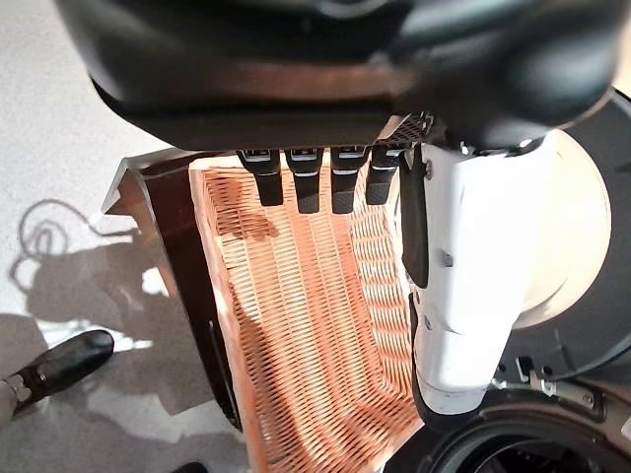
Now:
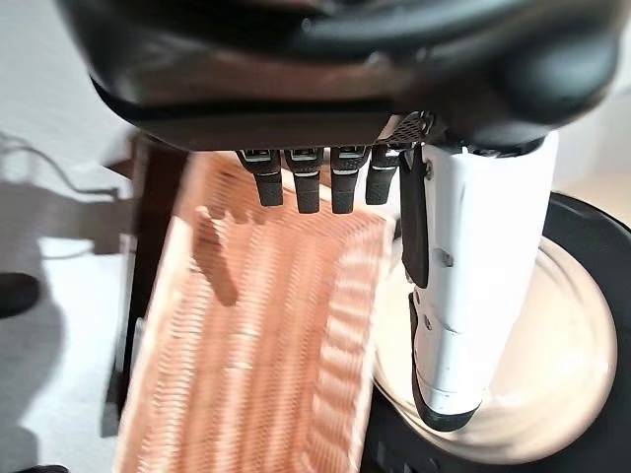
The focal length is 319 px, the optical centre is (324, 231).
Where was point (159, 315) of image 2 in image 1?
[221, 312]
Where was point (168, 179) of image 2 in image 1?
[176, 202]
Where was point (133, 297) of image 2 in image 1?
[191, 310]
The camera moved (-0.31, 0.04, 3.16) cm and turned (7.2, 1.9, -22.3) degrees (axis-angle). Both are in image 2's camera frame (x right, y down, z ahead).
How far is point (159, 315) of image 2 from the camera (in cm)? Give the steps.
In image 1: (221, 312)
Lens distortion: small
With the camera's turn undone = (221, 312) rotated by (-7.2, -1.9, 22.3) degrees = (174, 306)
Disparity in x = 174 - 159 = 15 px
Pixels from centre = 174 - 324 = -150 px
Depth = (focal length * move right - pixels from centre * move ahead) / disparity = (319 * (-0.31) - (-150) * 3.16) / 15 = (-98.89 - (-474)) / 15 = 375.11 / 15 = 25.0 cm
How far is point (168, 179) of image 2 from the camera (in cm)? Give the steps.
In image 1: (176, 202)
Lens distortion: small
With the camera's turn undone = (176, 202) rotated by (-7.2, -1.9, 22.3) degrees = (180, 185)
Disparity in x = 180 - 168 = 12 px
Pixels from centre = 180 - 324 = -144 px
Depth = (focal length * move right - pixels from centre * move ahead) / disparity = (319 * (-0.31) - (-144) * 3.16) / 12 = (-98.89 - (-455.04)) / 12 = 356.15 / 12 = 29.7 cm
